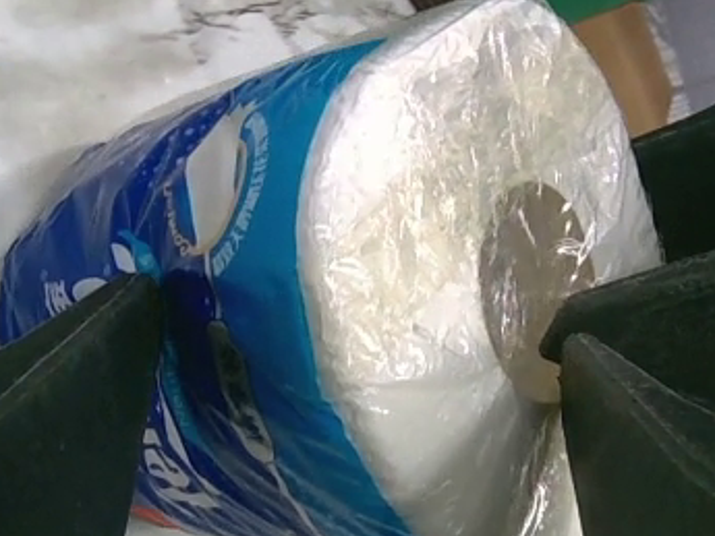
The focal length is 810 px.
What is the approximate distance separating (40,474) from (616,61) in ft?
1.703

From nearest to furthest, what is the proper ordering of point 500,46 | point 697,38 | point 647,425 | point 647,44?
point 647,425, point 500,46, point 647,44, point 697,38

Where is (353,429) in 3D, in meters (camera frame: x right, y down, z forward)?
(0.000, 0.023, 0.114)

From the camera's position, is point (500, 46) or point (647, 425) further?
point (500, 46)

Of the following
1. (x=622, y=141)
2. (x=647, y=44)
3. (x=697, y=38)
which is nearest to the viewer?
(x=622, y=141)

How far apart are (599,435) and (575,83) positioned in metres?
0.071

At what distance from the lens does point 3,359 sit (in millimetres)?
107

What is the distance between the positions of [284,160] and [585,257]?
0.067m

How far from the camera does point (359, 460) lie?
116 millimetres

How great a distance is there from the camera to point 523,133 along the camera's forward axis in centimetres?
14.4

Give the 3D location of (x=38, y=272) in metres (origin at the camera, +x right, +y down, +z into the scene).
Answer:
(-0.067, 0.001, 0.175)

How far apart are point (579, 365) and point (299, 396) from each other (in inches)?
1.94

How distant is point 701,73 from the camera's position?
2.413 feet

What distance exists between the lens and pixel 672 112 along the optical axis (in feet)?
2.234

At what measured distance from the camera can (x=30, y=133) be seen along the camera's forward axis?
0.663 ft

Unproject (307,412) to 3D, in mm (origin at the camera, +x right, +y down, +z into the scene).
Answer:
(-7, 21, 117)

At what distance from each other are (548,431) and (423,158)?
5.5 centimetres

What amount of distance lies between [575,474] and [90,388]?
0.262 feet

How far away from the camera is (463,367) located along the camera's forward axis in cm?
12.9

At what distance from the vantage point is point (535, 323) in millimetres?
142

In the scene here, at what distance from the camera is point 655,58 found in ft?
2.022

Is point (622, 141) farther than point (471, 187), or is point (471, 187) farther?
point (622, 141)

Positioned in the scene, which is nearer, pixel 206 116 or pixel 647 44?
pixel 206 116
